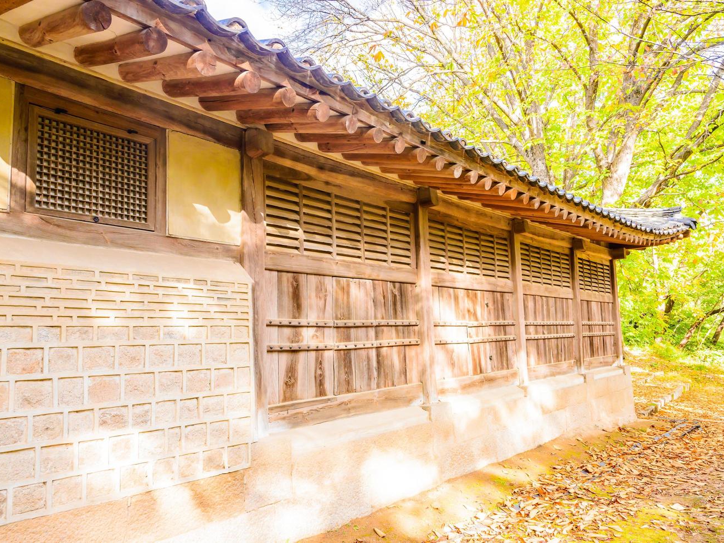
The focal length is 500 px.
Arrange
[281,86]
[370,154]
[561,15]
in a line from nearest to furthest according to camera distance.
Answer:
[281,86]
[370,154]
[561,15]

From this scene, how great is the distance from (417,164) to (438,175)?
18.1 inches

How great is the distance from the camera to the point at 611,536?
15.3ft

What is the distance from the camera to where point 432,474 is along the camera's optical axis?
213 inches

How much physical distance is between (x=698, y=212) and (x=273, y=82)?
13.9 m

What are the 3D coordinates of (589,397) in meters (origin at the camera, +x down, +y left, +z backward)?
(2.25, -4.05, -8.86)

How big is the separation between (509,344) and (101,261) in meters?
5.66

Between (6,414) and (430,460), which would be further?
(430,460)

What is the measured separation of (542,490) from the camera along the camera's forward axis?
5.84 metres

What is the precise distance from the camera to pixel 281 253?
14.2 ft

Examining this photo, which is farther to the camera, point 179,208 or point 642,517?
point 642,517

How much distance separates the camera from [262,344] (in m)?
4.00

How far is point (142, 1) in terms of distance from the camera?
2366 mm

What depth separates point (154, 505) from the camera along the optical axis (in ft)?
10.3

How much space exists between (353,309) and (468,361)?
7.30ft

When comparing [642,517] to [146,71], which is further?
[642,517]

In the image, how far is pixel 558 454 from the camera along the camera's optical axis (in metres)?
7.28

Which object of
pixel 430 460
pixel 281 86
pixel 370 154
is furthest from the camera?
pixel 430 460

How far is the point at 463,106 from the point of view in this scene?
47.6 feet

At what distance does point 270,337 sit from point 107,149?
1815 millimetres

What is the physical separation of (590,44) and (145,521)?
1281 centimetres

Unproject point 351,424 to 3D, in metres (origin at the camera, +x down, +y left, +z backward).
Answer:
(1.40, 0.09, -4.61)

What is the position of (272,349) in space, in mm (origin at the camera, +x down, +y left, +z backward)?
(645, 736, -4169)
